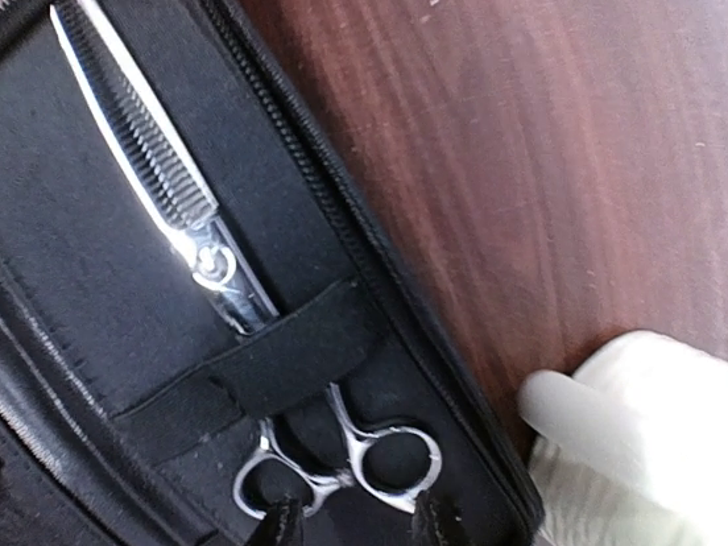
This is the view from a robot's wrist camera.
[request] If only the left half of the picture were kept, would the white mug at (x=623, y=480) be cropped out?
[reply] yes
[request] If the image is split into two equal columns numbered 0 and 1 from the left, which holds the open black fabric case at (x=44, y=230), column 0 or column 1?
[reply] column 0
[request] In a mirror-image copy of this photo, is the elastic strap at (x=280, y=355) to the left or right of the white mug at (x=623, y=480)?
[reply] right
